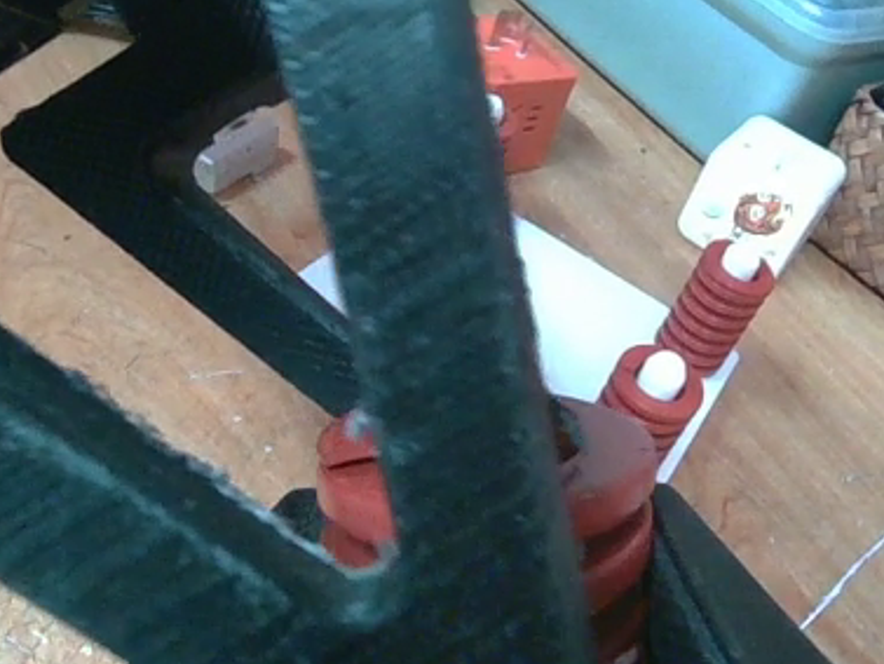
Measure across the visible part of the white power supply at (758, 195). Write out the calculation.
Real size ~ 5.8 cm
Opposite edges: (704, 165), (812, 226)
Size in pixels = sqrt((812 - 704)**2 + (226 - 165)**2) = 124 px
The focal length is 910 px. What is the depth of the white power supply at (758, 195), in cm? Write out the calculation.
Depth = focal length * real size / size in pixels = 910 * 5.8 / 124 = 42.6 cm
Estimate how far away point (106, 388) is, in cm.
31.4
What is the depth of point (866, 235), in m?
0.464
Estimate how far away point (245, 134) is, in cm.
40.8
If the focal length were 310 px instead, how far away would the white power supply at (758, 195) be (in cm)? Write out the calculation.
Depth = focal length * real size / size in pixels = 310 * 5.8 / 124 = 14.5 cm
